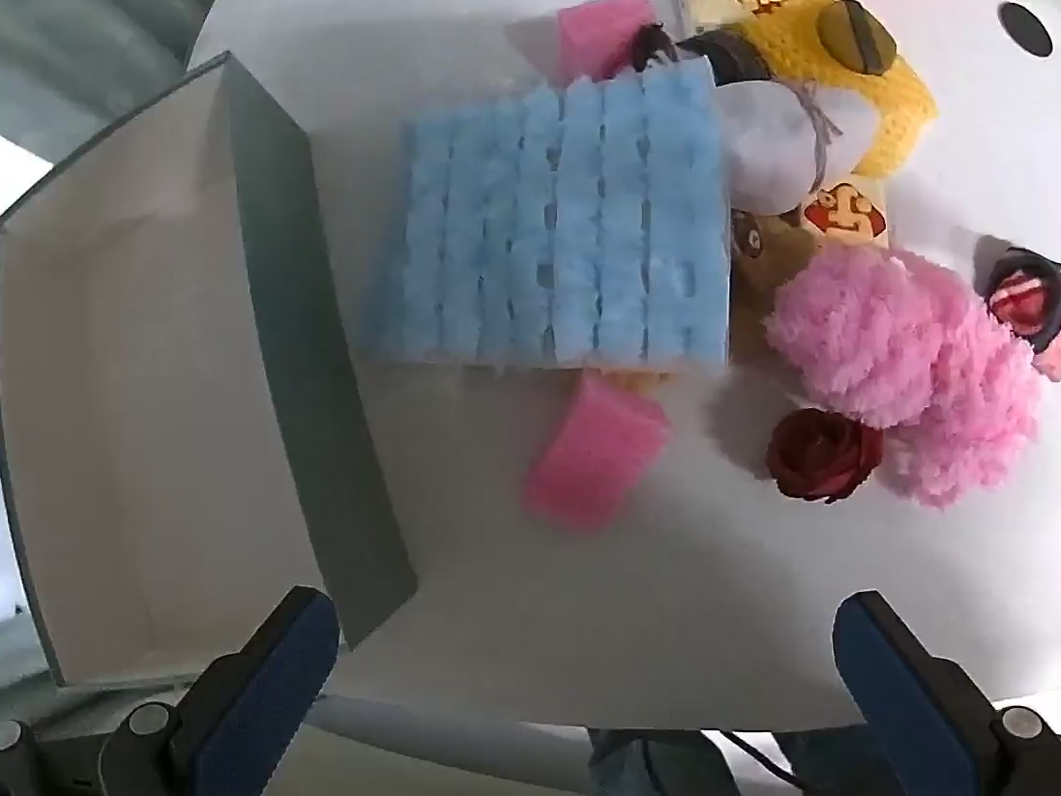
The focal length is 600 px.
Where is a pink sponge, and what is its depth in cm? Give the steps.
Position in the image: (611, 434)
Endpoints: (556, 436), (637, 480)
Apparent size = sqrt((637 - 556)**2 + (480 - 436)**2) = 92 px
Actual size ~ 4.1 cm
Distance from the camera = focal length * actual size / apparent size = 600 * 4.1 / 92 = 26.7 cm
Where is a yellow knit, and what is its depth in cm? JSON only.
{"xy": [782, 33], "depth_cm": 26.0}
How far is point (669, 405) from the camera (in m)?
0.29
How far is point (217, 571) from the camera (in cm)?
28.5
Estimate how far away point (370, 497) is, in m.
0.27
